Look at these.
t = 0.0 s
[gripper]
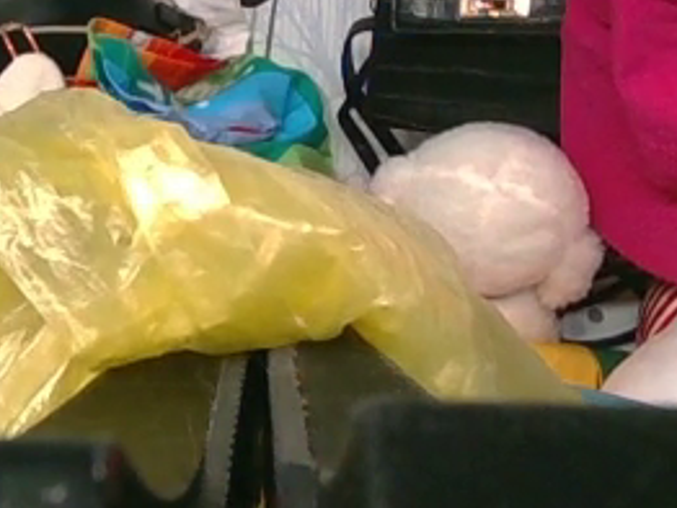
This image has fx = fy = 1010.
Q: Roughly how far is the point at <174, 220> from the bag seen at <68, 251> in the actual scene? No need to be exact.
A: 1 centimetre
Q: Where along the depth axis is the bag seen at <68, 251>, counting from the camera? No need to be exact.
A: 10 centimetres
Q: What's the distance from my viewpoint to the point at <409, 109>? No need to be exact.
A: 68 centimetres
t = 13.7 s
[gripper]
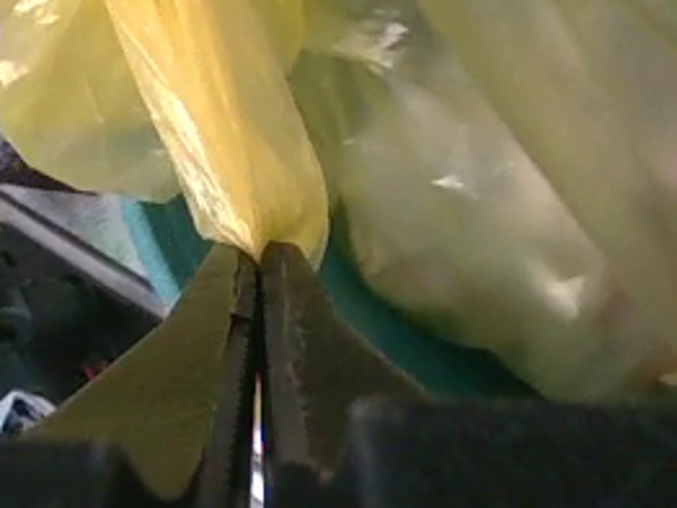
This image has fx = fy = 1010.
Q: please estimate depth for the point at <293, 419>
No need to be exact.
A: 8 centimetres
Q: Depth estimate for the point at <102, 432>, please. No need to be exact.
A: 8 centimetres
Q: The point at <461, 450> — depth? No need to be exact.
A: 3 centimetres
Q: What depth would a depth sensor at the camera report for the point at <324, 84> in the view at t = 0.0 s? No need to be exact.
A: 78 centimetres
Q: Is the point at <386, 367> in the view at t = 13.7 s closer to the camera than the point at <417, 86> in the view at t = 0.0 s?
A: yes
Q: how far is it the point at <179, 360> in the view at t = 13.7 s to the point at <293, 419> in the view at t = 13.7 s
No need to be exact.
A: 2 centimetres
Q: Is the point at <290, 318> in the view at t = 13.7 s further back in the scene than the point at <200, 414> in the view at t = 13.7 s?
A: yes
